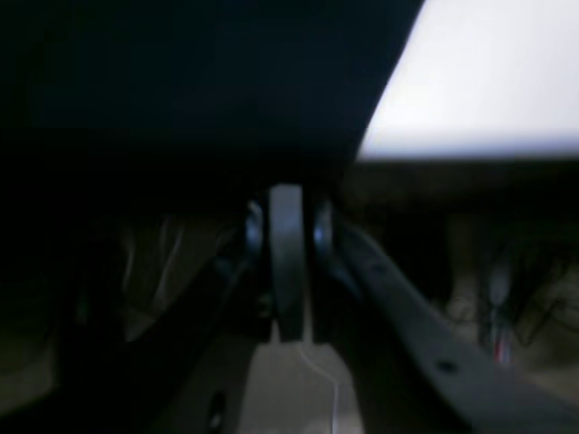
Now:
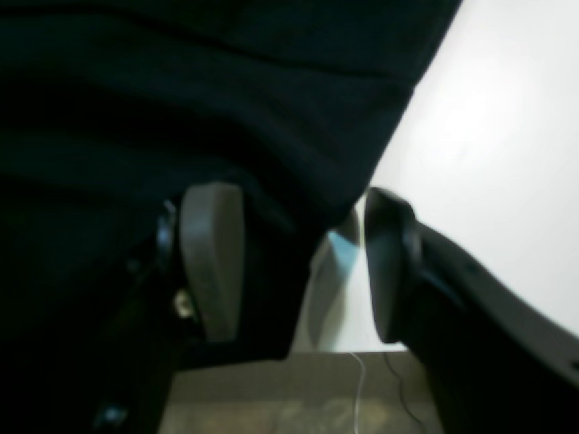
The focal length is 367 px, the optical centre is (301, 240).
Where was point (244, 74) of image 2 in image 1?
out of view
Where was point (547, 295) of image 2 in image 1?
[562, 110]
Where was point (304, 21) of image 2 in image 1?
out of view
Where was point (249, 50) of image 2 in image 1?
out of view
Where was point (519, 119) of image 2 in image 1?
out of view
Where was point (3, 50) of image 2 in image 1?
out of view
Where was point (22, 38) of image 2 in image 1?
out of view
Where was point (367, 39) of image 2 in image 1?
out of view
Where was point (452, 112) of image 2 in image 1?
out of view
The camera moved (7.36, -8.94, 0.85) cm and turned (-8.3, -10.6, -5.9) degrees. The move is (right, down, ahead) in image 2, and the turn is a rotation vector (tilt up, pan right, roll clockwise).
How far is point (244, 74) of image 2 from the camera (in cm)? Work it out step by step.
Same point in image 1: out of view, so can't triangulate
Depth ≈ 10.3 cm
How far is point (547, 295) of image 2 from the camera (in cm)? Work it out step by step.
Same point in image 1: (562, 110)
Lens distortion: small
Corrected for the turn = (562, 110) rotated by (8.3, 10.6, 5.9) degrees = (725, 55)
Disparity in y = 55 - 295 = -240 px
Pixels from centre = 55 - 240 = -185 px
Depth = (focal length × move down - pixels from centre × move ahead) / disparity = (367 × (-8.94) - (-185) × 0.85) / (-240) = (-3280.98 - (-157.25)) / (-240) = -3123.73 / (-240) = 13.0 cm
